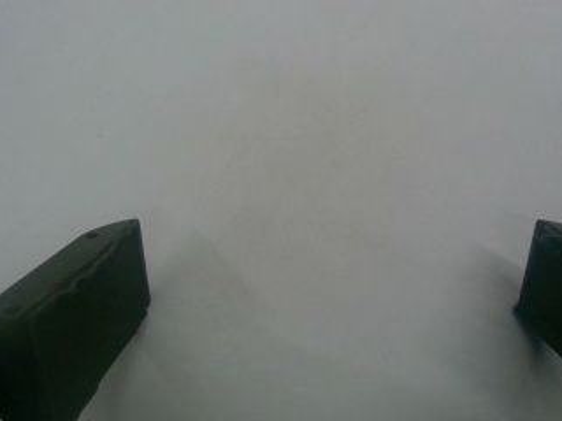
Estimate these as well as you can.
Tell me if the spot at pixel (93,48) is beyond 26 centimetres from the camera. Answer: No.
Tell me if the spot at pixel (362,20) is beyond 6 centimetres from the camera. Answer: Yes.
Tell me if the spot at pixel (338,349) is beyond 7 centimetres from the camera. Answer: Yes.
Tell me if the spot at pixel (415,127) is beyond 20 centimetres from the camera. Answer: No.
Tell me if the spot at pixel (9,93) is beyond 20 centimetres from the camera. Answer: No.
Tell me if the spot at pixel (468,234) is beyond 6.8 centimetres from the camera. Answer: Yes.
